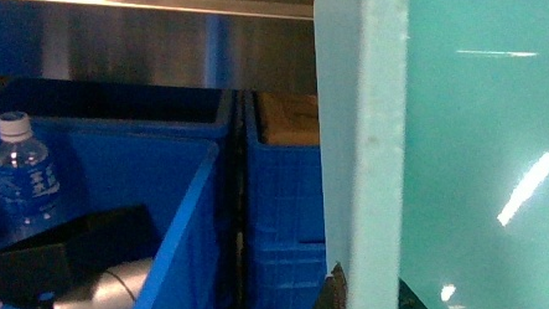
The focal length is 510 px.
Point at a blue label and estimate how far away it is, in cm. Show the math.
Location: (30, 189)
Opposite edges: (25, 167), (32, 214)
Apparent size = sqrt((32 - 25)**2 + (214 - 167)**2) = 48 px
Actual size ~ 5.6 cm
Depth = focal length * actual size / apparent size = 510 * 5.6 / 48 = 59.5 cm
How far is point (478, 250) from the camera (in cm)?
15.6
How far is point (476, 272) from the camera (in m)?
0.155
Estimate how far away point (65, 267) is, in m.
0.493
